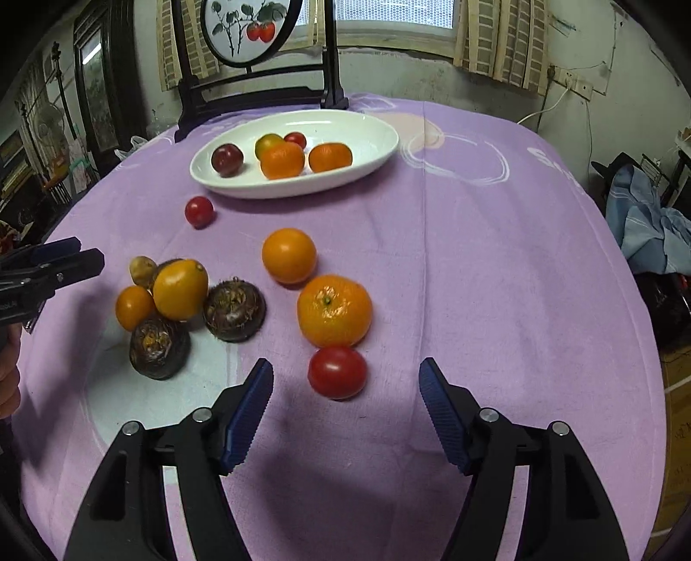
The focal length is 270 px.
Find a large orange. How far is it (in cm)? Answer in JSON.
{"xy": [334, 306], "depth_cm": 13.8}
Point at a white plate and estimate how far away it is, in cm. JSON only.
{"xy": [372, 139], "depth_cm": 30.4}
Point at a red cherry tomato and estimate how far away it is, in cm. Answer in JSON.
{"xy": [200, 213], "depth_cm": 21.2}
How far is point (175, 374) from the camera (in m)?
0.142
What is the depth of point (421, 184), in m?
0.252
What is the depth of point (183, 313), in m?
0.140
